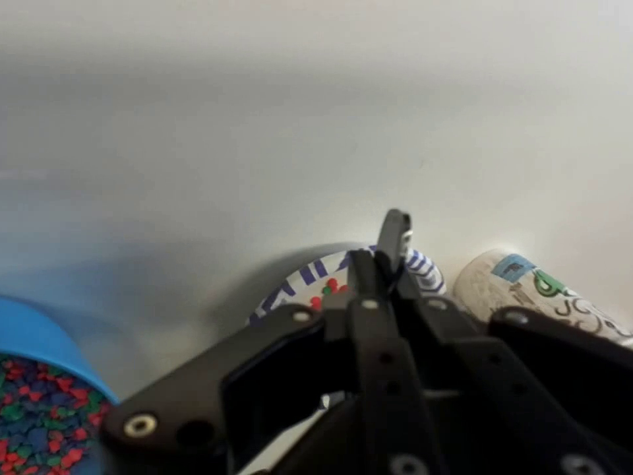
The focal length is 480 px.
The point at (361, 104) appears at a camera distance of 26.5cm.
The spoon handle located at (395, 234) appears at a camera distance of 15.3cm.
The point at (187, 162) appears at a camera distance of 24.8cm.
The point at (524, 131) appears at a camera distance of 32.1cm.
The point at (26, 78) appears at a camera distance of 19.8cm.
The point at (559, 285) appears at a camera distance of 34.3cm.
